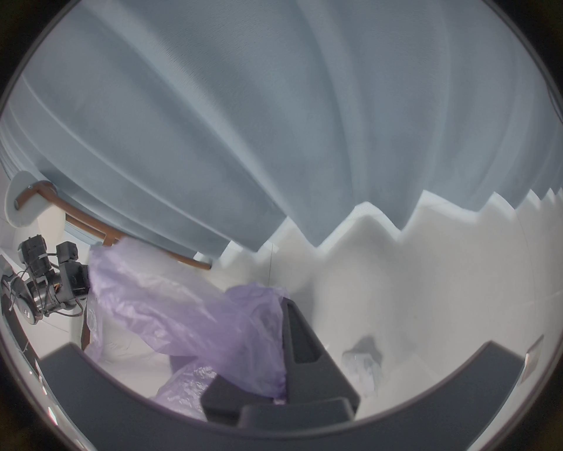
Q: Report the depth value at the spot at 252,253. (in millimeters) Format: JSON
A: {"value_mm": 510}
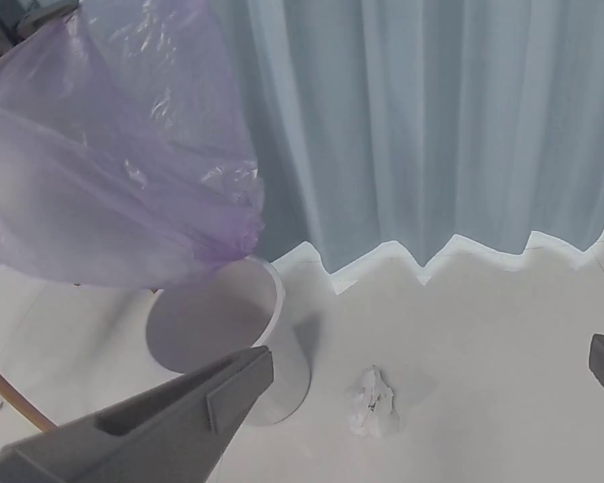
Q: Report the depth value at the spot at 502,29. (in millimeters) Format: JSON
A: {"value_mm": 407}
